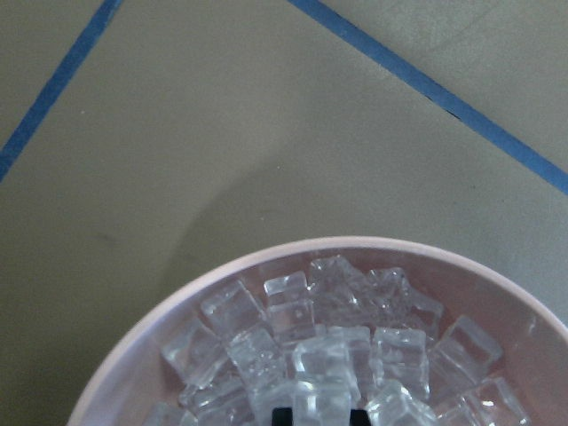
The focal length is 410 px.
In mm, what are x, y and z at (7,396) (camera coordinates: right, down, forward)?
(-156, 104, 229)

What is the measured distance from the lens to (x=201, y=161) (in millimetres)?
231

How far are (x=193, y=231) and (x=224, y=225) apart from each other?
0.018 m

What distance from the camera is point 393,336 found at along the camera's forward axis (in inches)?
7.19

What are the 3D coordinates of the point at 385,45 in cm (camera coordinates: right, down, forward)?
(5.7, -9.4, 23.2)

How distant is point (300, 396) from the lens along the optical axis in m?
0.171

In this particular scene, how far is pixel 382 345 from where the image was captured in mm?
182

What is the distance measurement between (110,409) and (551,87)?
278mm

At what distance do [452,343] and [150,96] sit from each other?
0.200 m

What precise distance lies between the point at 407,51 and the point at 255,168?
0.358 feet

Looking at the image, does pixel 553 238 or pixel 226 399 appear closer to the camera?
pixel 226 399

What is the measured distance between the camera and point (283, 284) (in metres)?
0.187

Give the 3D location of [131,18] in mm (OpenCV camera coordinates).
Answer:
(-85, -108, 228)

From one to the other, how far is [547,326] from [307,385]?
0.335 ft

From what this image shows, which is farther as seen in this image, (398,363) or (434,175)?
(434,175)

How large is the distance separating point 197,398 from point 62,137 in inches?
6.19

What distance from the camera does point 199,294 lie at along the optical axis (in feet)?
0.594

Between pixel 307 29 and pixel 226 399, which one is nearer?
pixel 226 399

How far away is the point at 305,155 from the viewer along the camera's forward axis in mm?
232

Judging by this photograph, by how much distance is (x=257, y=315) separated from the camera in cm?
18.4

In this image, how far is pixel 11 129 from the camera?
0.227 m
